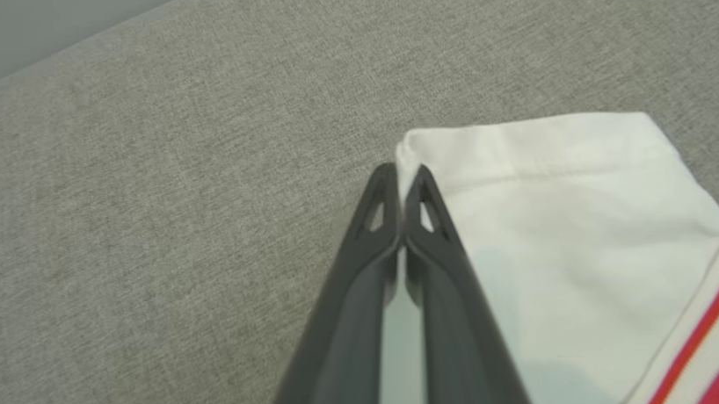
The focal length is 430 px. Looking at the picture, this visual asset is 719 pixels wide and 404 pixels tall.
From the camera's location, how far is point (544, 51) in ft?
0.527

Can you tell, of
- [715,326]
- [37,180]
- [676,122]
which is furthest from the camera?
[37,180]

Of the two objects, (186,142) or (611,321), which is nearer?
(611,321)

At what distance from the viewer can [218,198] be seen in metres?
0.156

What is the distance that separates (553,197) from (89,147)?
173mm

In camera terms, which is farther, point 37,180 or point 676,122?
point 37,180

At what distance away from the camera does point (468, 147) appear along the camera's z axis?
0.143 m

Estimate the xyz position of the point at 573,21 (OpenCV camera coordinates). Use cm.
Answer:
(8.9, -7.5, 16.4)

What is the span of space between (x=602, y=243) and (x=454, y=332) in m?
0.090

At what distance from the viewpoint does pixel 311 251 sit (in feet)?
0.481

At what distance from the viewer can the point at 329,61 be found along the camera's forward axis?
0.171 m

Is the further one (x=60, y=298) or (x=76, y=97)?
(x=76, y=97)

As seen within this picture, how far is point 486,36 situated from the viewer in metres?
0.166

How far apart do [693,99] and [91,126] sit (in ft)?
0.774

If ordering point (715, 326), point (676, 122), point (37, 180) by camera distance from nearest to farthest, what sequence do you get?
point (715, 326) < point (676, 122) < point (37, 180)

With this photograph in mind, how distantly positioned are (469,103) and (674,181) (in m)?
0.074

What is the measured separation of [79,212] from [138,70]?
0.211ft

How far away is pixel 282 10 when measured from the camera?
18.7cm

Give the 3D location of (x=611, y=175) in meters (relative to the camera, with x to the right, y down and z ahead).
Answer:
(0.084, -0.009, 0.137)

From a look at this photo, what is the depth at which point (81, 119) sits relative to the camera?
0.580ft

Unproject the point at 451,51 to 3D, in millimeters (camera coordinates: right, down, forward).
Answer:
(37, -61, 165)

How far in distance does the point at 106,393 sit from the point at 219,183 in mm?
73

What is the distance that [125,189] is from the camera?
16.2cm
